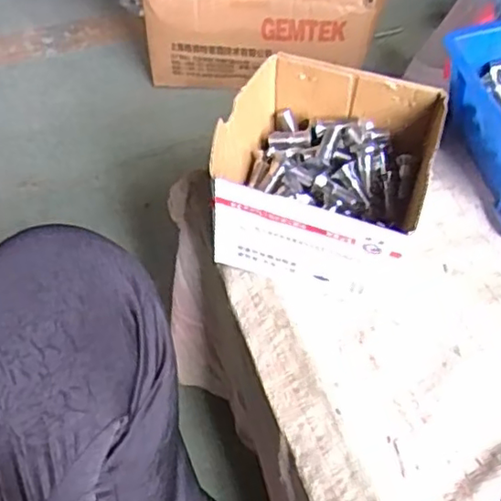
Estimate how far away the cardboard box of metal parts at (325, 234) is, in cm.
44.8
